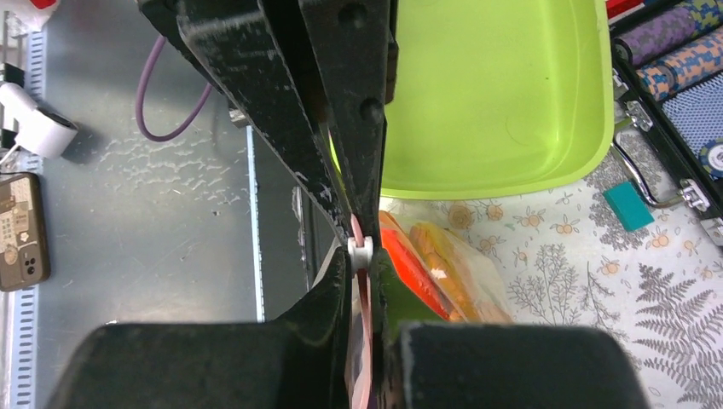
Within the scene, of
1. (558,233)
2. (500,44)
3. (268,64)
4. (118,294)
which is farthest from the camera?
(118,294)

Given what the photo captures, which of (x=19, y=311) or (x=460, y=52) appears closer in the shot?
(x=460, y=52)

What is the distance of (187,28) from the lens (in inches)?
3.39

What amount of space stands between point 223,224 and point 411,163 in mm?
256

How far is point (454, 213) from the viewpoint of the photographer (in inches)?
17.14

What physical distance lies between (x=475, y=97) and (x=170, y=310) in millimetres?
475

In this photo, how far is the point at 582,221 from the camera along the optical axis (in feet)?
1.343

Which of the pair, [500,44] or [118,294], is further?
[118,294]

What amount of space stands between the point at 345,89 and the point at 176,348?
0.093 meters

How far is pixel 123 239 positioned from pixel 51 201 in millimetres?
140

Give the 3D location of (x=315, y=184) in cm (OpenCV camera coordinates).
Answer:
(-1.8, -0.9, 13.2)

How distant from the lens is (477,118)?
444 millimetres

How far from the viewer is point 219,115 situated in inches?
19.91

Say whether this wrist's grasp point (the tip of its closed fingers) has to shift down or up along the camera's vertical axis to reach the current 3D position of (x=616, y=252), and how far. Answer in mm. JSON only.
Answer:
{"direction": "down", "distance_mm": 30}

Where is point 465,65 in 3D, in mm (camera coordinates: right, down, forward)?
(124, -178, 456)

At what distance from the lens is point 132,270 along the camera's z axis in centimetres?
50.0

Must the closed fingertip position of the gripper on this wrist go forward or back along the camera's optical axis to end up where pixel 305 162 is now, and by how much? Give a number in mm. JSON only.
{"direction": "back", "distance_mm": 22}

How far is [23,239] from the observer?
51.9cm

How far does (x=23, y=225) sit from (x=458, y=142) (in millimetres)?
615

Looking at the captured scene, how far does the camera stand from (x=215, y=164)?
1.630ft

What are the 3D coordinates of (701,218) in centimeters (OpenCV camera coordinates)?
(34.5, 1.0, 37.4)

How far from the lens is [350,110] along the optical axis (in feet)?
0.387

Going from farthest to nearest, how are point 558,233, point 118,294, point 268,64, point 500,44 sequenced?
point 118,294 > point 500,44 > point 558,233 > point 268,64

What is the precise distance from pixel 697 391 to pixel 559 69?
0.368 meters

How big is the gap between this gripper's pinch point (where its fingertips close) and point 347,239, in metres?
0.009

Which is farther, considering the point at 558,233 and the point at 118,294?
the point at 118,294

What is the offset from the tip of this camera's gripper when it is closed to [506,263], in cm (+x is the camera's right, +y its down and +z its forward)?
(16.2, 4.4, 26.9)
